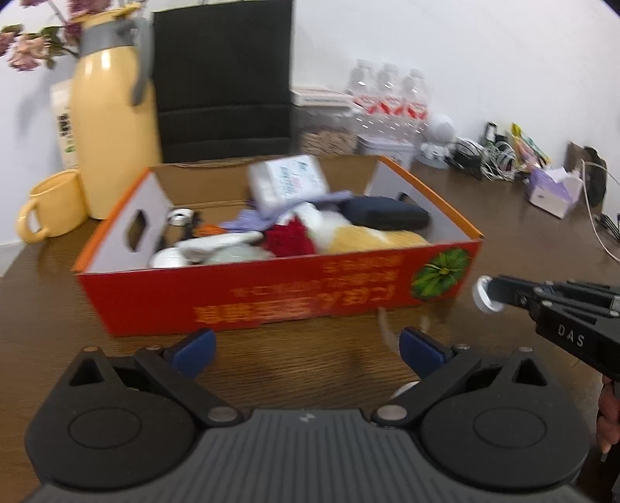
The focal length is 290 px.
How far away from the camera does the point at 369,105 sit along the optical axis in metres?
0.53

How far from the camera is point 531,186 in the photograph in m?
0.53

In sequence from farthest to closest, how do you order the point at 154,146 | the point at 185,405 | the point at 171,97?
1. the point at 171,97
2. the point at 154,146
3. the point at 185,405

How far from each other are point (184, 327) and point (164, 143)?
38.9 centimetres

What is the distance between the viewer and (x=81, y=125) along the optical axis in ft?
0.88

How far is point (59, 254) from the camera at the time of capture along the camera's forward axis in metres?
0.28

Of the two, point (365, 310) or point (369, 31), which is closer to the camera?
point (365, 310)

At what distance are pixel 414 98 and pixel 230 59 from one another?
0.39 metres

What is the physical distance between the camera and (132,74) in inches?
10.65

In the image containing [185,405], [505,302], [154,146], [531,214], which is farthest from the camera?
[531,214]

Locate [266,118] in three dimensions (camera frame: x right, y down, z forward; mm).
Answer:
(-72, -240, 454)

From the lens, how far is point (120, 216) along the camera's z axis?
23.4 centimetres

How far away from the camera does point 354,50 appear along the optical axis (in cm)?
49.3

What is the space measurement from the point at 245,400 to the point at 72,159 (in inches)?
18.88

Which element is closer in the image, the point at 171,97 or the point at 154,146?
the point at 154,146

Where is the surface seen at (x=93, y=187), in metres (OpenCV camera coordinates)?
(-0.307, -0.101, 0.320)

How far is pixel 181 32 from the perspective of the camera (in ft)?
1.11

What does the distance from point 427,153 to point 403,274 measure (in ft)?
1.75

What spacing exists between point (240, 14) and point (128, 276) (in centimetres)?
44.9

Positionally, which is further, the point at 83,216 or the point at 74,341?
the point at 83,216

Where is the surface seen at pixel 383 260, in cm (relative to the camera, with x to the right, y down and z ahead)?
(5.3, 0.2, 20.0)

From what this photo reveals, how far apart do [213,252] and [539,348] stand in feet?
1.01

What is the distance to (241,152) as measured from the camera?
0.48m
